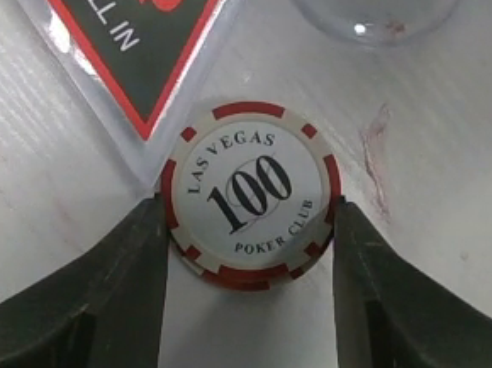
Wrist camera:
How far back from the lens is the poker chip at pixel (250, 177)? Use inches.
5.8 in

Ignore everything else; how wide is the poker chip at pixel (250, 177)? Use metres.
0.039 m

